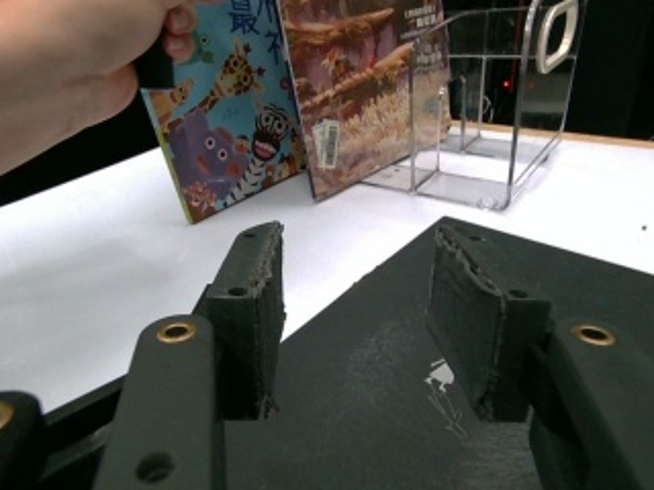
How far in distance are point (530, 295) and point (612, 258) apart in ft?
0.82

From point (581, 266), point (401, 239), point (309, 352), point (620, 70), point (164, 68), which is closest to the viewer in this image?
point (309, 352)

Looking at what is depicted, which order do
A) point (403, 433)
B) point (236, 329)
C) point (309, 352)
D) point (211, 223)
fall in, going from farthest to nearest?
point (211, 223) → point (309, 352) → point (403, 433) → point (236, 329)

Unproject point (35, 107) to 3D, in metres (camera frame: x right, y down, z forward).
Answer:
(-0.138, -0.066, 0.208)

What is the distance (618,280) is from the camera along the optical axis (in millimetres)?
202

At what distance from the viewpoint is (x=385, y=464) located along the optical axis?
5.42 inches

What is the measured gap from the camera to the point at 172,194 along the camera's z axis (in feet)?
1.47

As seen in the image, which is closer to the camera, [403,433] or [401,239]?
[403,433]

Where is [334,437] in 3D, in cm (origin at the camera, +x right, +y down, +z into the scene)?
(0.2, 6.5, 14.9)

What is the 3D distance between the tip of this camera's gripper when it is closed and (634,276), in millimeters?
161

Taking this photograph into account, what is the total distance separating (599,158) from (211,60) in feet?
1.15

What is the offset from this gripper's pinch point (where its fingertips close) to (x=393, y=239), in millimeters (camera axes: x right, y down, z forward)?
(41, -10, 216)

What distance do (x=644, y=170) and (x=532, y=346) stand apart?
1.272ft

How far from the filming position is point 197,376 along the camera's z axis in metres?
0.06

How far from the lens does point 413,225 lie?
0.34m

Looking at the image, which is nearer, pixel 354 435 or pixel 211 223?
pixel 354 435

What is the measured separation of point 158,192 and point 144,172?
0.07m

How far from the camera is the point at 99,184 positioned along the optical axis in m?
0.49

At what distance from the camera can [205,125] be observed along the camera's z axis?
36.7cm

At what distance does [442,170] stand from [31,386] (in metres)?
0.35

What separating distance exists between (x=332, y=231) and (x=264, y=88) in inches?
5.94

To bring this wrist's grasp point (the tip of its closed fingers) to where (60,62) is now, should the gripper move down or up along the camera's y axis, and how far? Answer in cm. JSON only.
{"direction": "up", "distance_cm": 9.3}

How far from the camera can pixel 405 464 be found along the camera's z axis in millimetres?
138

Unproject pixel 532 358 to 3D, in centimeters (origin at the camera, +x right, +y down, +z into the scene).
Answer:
(3.4, 1.9, 7.3)

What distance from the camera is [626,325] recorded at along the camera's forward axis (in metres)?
0.18

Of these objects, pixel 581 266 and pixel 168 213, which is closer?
pixel 581 266

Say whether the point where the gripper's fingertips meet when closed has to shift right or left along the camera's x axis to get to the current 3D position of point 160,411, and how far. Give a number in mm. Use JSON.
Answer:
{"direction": "left", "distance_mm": 28}
